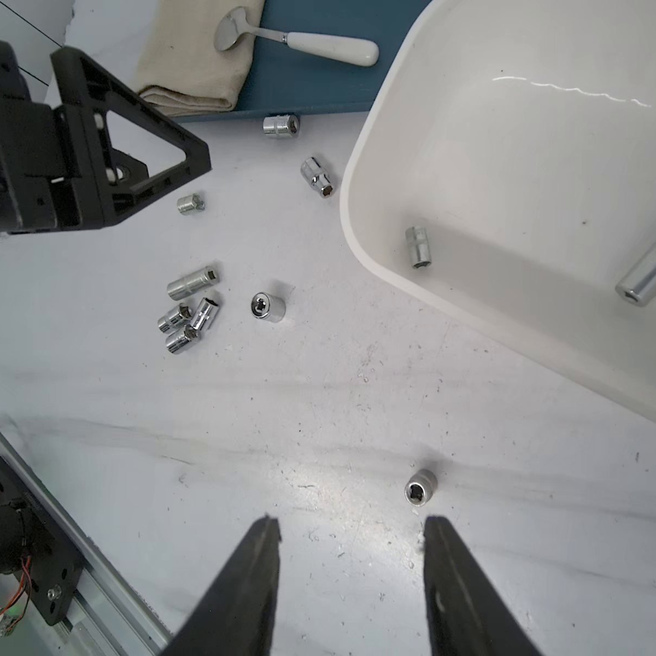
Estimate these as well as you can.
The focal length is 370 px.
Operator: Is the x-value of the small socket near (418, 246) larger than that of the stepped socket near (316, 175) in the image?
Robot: yes
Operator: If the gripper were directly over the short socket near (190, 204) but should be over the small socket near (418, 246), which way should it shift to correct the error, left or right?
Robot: right
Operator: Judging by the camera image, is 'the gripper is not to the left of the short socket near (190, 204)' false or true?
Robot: true
